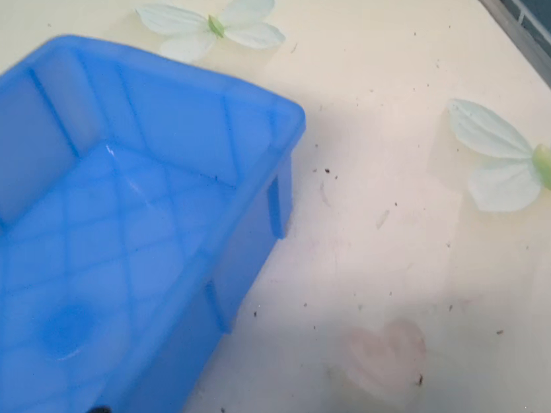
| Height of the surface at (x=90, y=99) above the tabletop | 31 mm |
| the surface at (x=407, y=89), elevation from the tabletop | 0 mm |
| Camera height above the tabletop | 184 mm |
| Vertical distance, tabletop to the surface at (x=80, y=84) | 40 mm |
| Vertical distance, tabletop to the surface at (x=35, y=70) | 57 mm |
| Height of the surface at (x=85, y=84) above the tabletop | 40 mm |
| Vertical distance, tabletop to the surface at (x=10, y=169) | 28 mm |
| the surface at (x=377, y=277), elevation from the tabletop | 0 mm |
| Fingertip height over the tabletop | 80 mm |
